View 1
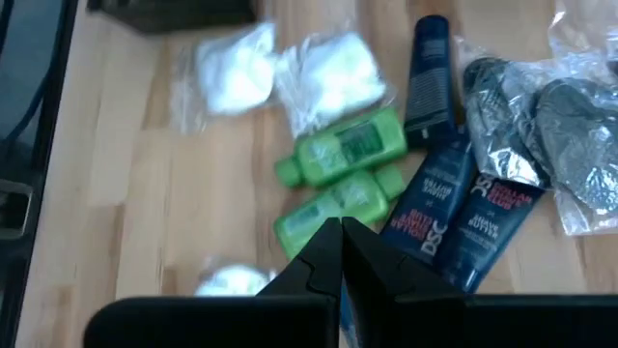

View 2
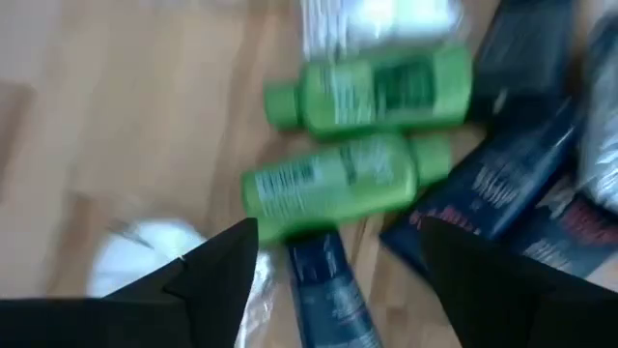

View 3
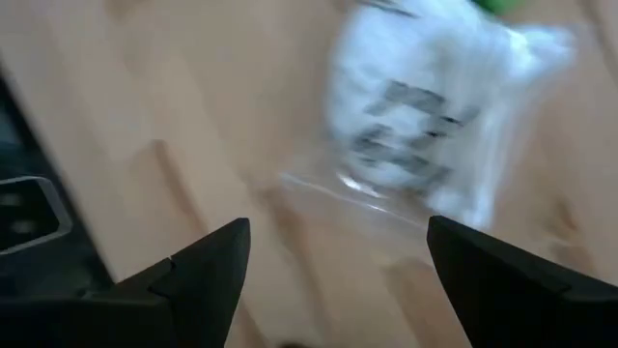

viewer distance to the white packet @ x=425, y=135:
12.8 centimetres
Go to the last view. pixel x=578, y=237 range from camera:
13.6 centimetres
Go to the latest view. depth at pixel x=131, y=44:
18.4 centimetres
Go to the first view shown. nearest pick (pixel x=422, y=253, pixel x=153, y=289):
Pixel x=422, y=253
